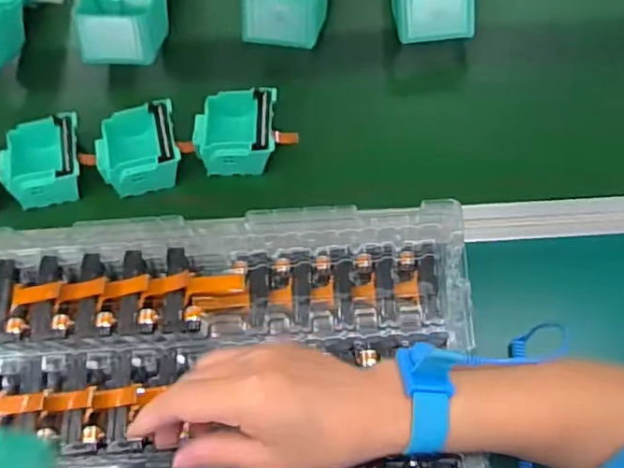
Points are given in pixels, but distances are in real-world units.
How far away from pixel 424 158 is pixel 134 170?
1.018 feet

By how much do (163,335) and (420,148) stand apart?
37.0 centimetres

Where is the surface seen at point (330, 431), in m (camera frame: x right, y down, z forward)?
(0.009, 0.101, 0.283)

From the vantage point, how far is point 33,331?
17.38 inches

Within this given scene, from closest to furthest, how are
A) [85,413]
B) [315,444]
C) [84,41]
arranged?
[315,444]
[85,413]
[84,41]

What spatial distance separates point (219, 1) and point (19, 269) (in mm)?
387

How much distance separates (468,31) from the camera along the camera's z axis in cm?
61.0

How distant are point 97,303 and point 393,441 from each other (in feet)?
0.860

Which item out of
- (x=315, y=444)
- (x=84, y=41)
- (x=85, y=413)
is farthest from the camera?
(x=84, y=41)

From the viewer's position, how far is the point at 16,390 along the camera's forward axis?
1.393 ft

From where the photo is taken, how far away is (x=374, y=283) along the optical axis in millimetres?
442

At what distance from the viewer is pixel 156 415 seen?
0.966 ft

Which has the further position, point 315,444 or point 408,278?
point 408,278

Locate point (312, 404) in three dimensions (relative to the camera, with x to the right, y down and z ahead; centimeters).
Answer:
(0.0, 8.6, 27.9)

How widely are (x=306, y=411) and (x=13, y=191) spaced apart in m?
0.429

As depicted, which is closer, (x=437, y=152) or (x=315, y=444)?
(x=315, y=444)

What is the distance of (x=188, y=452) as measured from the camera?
1.006ft

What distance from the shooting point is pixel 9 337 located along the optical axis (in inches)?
17.39

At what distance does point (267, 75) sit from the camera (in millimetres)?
645

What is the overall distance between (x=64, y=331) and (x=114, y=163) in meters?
0.192

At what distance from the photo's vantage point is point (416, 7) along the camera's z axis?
605mm

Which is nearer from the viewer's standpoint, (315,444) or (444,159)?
(315,444)

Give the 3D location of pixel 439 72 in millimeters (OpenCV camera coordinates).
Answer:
(140, -174, 629)
